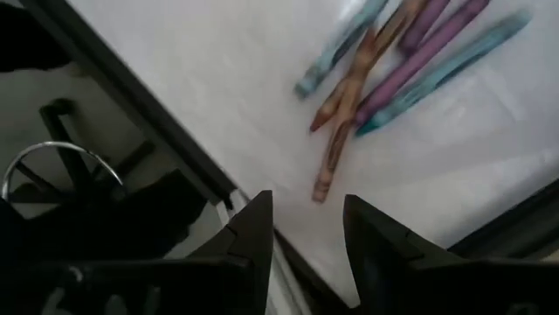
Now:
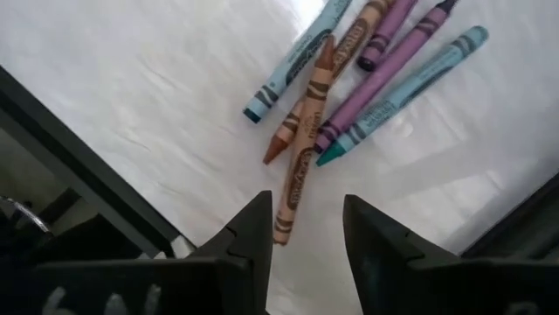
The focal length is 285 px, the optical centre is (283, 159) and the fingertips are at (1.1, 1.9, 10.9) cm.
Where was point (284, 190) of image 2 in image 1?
[325, 155]
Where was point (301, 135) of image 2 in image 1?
[342, 109]
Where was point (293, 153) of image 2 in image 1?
[335, 125]
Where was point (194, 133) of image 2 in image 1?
[253, 104]
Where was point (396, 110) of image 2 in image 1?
[430, 91]
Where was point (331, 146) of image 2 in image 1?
[369, 120]
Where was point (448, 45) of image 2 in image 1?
[487, 30]
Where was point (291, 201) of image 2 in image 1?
[329, 166]
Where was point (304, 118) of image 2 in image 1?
[345, 95]
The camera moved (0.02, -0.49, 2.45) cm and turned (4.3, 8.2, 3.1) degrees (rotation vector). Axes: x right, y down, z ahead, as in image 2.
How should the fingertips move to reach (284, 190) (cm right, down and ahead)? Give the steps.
In image 1: (325, 155)
Lens distortion: small
With the camera's turn undone = (325, 155) rotated by (-4.3, -8.2, -3.1) degrees = (284, 175)
Shift in y = 175 − 190 = -15 px
Pixels from centre = 175 − 159 = 16 px
Depth = (focal length × move down − pixels from centre × move ahead) ÷ shift = (285 × (-0.49) − 16 × 2.45) ÷ (-15) = (-139.65 − 39.2) ÷ (-15) = -178.85 ÷ (-15) = 11.9 cm
Right of the camera = (x − centre x) × depth ÷ focal length = (284 − 283) × 11.9 ÷ 285 = 0.0 cm
Down from the camera = (y − centre y) × depth ÷ focal length = (190 − 159) × 11.9 ÷ 285 = 1.3 cm
Offset = (right, down, depth) − fingertips = (0.0, 1.3, 11.9) − (1.1, 1.9, 10.9) = (-1.1, -0.6, 1.0) cm
If I closed now, would that point be between the fingertips? maybe
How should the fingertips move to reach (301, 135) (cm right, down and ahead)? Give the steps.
In image 1: (342, 109)
Lens distortion: small
With the camera's turn undone = (342, 109) rotated by (-4.3, -8.2, -3.1) degrees = (298, 130)
Shift in y = 130 − 135 = -5 px, too small to triangulate
Estimated depth ≈ 12.1 cm
Right of the camera = (x − centre x) × depth ÷ focal length = (301 − 283) × 12.1 ÷ 285 = 0.8 cm
Down from the camera = (y − centre y) × depth ÷ focal length = (135 − 159) × 12.1 ÷ 285 = -1.0 cm
Offset = (right, down, depth) − fingertips = (0.8, -1.0, 12.1) − (1.1, 1.9, 10.9) = (-0.3, -2.9, 1.2) cm
If I closed now, would that point be between the fingertips? no
